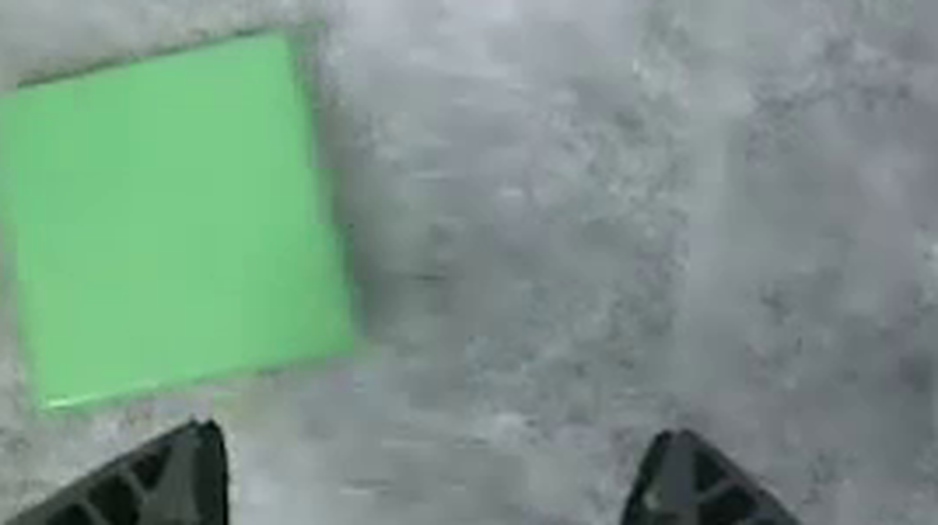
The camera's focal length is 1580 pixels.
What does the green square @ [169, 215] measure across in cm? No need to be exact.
4
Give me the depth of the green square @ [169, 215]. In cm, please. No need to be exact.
18
